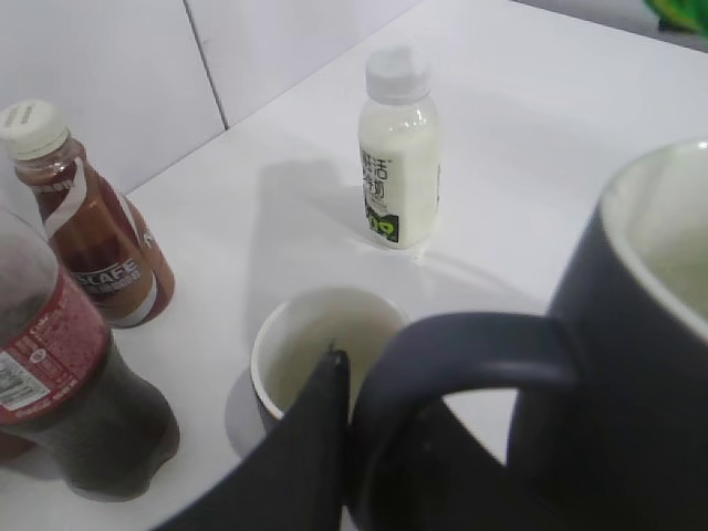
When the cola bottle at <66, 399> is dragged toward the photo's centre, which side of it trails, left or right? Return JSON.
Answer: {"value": "left"}
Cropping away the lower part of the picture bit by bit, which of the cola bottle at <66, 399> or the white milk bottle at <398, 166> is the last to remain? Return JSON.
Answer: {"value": "the white milk bottle"}
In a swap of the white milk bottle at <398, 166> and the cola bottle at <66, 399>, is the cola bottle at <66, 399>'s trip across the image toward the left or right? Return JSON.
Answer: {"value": "right"}
